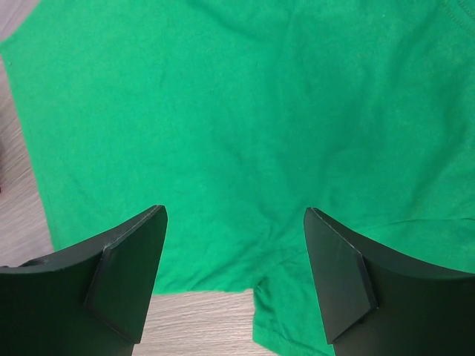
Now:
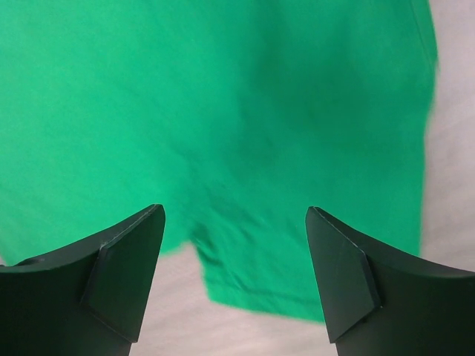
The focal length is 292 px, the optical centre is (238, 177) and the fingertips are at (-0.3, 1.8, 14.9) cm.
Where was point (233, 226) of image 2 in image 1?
[293, 282]
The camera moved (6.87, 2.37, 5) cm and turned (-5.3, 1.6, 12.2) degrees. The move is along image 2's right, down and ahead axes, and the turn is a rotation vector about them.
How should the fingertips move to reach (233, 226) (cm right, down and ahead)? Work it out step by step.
Match in image 1: (293, 282)
Lens distortion: small
Without the rotation = (293, 282) rotated by (5.3, -1.6, -12.2) degrees = (301, 240)
Parallax in x = 301 − 233 = 68 px
Pixels from centre = 301 − 238 = 63 px
Depth = (focal length × move right − pixels from centre × move ahead) / parallax = (292 × 6.87 − 63 × 5) / 68 = (2006.04 − 315) / 68 = 1691.04 / 68 = 24.9 cm
Right of the camera = (x − centre x) × depth / focal length = (233 − 238) × 24.9 / 292 = -0.4 cm
Down from the camera = (y − centre y) × depth / focal length = (226 − 177) × 24.9 / 292 = 4.2 cm
Offset = (right, down, depth) − fingertips = (-0.4, 4.2, 24.9) − (-0.3, 1.8, 14.9) = (-0.1, 2.4, 10.0) cm
Would the fingertips close on that exact spot? no
